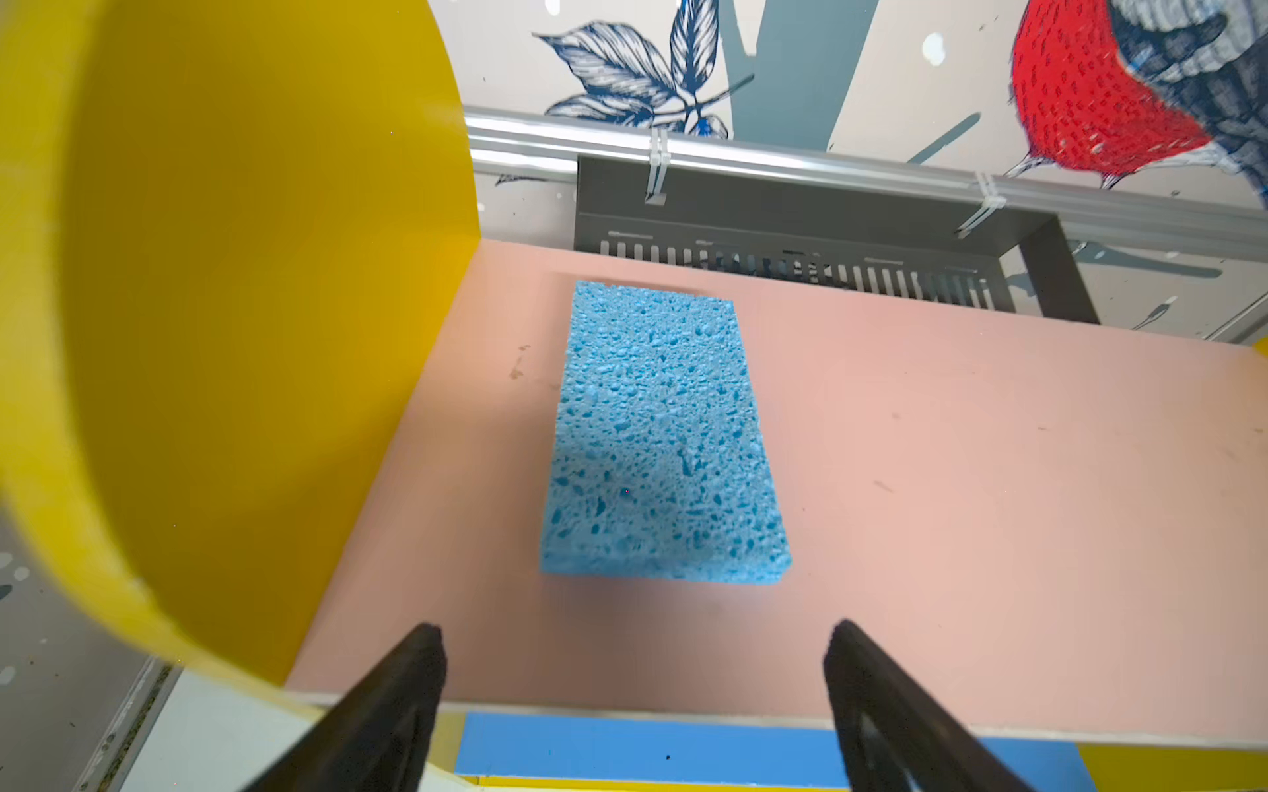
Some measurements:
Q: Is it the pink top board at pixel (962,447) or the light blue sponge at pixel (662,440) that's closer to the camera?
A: the light blue sponge
